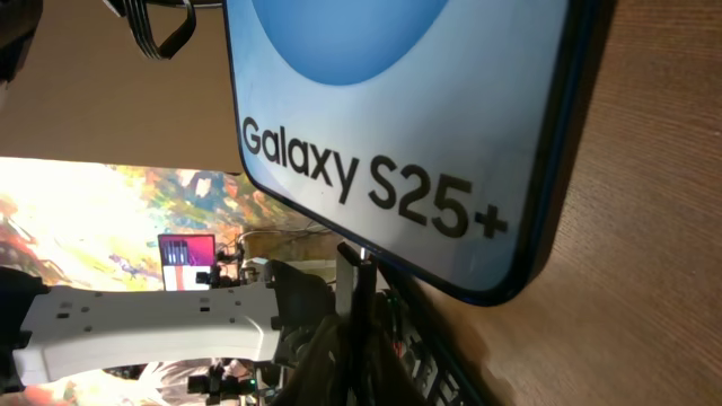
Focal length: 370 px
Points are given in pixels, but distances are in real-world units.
The segment joining the spot at pixel column 255, row 265 and the spot at pixel column 37, row 362 has a length of 191.4 cm.
The estimated depth of the spot at pixel column 358, row 312 from the camera is 8.8 cm.
Going straight from the spot at pixel column 670, row 223 to the spot at pixel column 205, row 277 covers 235.2 cm.
distance from the spot at pixel column 571, row 126 to the spot at pixel column 174, row 69 is roughly 80.5 cm
The depth of the spot at pixel column 37, row 362 is 27.2 cm.
The distance from the camera to the spot at pixel column 255, row 265 is 213.6 cm.
The spot at pixel column 174, row 69 appears at a camera distance of 70.5 cm.
Of the spot at pixel column 670, row 223 and the spot at pixel column 571, row 126, the one with the larger depth is the spot at pixel column 670, row 223.
